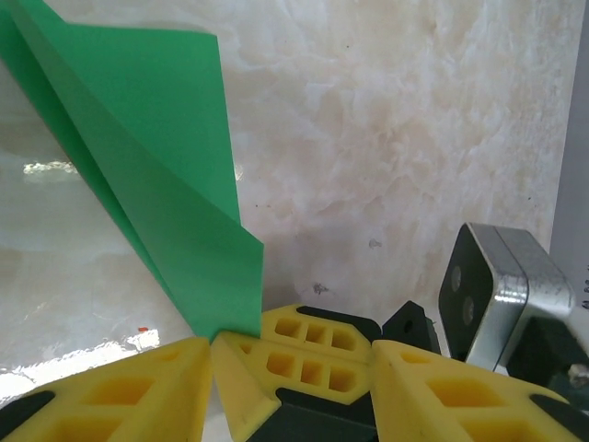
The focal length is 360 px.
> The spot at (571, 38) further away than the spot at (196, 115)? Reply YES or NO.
YES
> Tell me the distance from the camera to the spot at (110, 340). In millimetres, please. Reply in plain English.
The depth of the spot at (110, 340) is 136 mm.
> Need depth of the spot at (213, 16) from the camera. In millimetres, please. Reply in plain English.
The z-distance from the camera to the spot at (213, 16) is 143 mm.
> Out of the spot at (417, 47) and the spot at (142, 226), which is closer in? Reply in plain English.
Of the two, the spot at (417, 47) and the spot at (142, 226), the one nearest the camera is the spot at (142, 226).
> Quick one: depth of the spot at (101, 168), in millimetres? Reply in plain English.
In this image, the depth of the spot at (101, 168) is roughly 119 mm.
